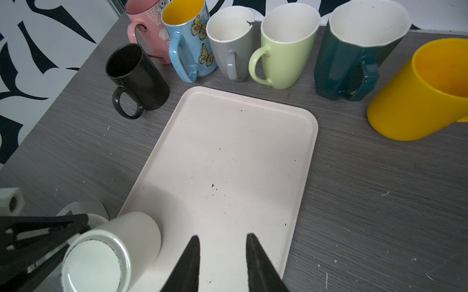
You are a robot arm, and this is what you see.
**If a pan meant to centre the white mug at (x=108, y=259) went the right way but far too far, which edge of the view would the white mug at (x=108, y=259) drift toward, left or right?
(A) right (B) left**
A

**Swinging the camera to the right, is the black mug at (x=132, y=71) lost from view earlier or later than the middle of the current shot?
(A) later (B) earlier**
B

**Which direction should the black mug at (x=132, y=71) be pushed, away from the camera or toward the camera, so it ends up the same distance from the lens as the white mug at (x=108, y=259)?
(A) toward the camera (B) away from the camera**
A

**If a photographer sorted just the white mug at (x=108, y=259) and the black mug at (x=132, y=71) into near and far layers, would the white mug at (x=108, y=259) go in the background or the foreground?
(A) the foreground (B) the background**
A

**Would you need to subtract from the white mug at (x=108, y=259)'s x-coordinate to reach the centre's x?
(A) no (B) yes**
A

